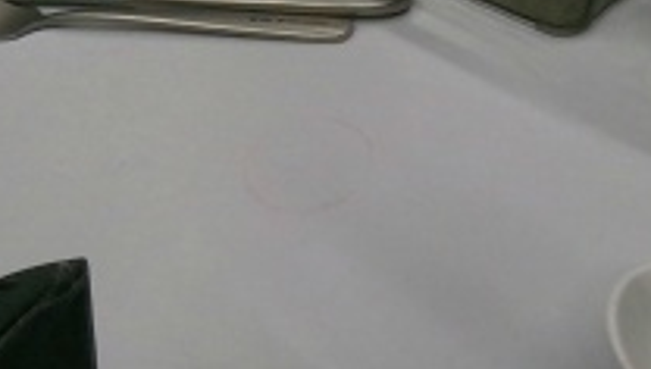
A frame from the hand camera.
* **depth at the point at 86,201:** 0.21 meters
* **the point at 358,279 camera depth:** 0.17 meters
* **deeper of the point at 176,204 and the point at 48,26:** The point at 48,26
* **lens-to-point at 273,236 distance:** 0.19 meters
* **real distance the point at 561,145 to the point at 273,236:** 0.09 meters
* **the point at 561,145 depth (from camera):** 0.20 meters
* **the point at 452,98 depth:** 0.22 meters
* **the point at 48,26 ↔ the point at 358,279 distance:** 0.18 meters
